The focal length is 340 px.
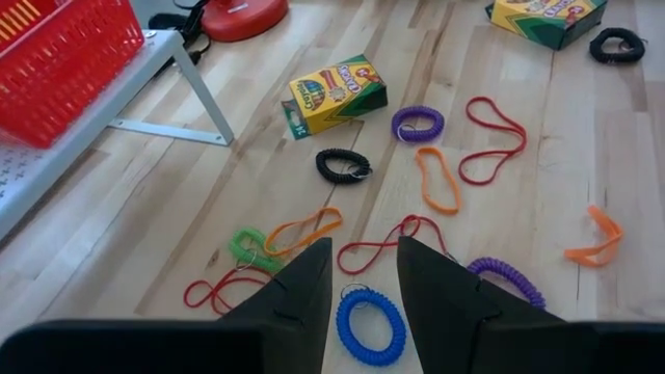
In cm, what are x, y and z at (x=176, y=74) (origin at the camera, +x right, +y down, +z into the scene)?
(-24.4, -17.8, 51.2)

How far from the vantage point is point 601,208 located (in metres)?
0.271

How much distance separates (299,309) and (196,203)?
32.9cm

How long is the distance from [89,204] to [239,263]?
0.221 metres

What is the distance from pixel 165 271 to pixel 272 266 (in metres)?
0.109

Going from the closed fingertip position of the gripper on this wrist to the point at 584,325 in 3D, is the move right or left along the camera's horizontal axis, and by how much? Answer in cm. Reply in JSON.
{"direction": "right", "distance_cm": 1.8}

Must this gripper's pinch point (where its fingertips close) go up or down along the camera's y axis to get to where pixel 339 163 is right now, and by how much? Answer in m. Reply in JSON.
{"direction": "up", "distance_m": 0.047}

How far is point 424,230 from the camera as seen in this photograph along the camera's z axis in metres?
0.291

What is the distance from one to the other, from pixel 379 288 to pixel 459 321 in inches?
8.31

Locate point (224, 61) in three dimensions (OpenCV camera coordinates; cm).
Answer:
(-16.7, -19.4, 50.6)

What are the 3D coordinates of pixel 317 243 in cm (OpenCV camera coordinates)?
(-0.5, 1.6, 9.9)

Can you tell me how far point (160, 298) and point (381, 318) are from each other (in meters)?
0.199

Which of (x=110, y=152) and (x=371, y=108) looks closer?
(x=371, y=108)

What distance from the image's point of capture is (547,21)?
376 millimetres

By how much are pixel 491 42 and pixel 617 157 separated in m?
0.204

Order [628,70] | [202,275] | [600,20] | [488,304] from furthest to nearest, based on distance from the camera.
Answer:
[600,20] → [628,70] → [202,275] → [488,304]

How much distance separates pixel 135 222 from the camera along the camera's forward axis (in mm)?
359

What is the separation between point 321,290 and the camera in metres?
0.077

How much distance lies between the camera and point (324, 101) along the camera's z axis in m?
0.370

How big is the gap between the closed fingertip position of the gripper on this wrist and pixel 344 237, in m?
0.194

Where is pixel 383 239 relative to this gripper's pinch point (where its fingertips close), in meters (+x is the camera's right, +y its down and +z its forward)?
(0.032, 0.024, 0.183)

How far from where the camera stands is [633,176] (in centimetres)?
28.1

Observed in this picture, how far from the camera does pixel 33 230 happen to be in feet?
1.252

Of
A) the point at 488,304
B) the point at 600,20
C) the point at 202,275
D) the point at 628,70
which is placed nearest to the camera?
the point at 488,304

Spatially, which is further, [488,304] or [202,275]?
[202,275]

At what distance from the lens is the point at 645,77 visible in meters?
0.337

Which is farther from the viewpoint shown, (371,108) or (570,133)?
(371,108)
